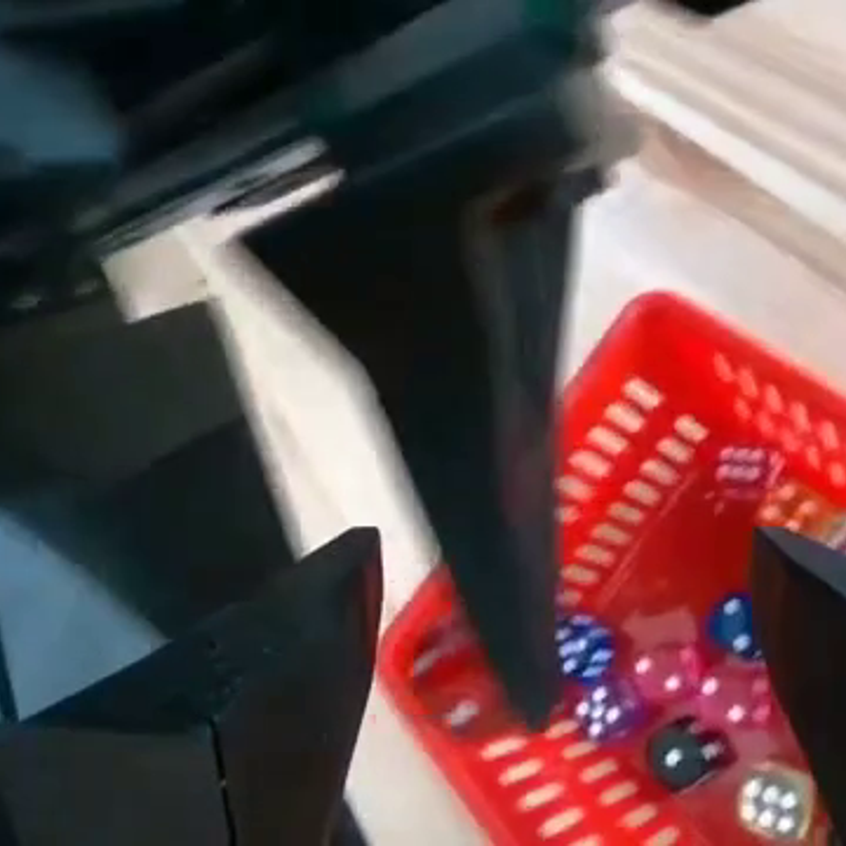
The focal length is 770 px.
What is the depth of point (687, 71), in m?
0.249
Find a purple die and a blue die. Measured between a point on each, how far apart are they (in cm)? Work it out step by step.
Purple die: at (607, 713), depth ≈ 19.5 cm
Blue die: at (732, 621), depth ≈ 18.4 cm
Difference in the image plane ≈ 3.9 cm
Depth difference = 19.5 - 18.4 = 1.1 cm
Distance = √(difference in the image plane² + depth difference²) = √(3.9² + 1.1²) = 4.1 cm
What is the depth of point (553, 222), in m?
0.103
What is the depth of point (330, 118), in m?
0.070
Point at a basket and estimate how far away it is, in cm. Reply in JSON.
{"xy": [680, 395], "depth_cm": 19.0}
